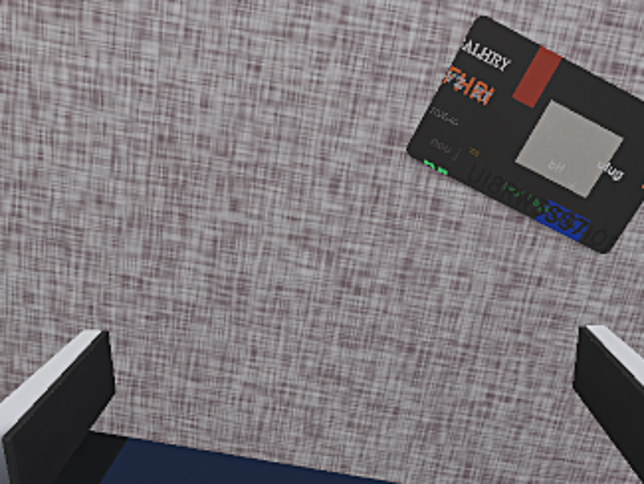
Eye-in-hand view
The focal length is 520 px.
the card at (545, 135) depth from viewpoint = 0.178 meters
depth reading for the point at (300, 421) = 0.223 meters
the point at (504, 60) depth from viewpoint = 0.171 meters
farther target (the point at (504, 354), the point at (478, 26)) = the point at (504, 354)
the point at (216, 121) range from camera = 0.186 meters
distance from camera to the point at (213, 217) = 0.198 meters
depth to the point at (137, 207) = 0.199 meters
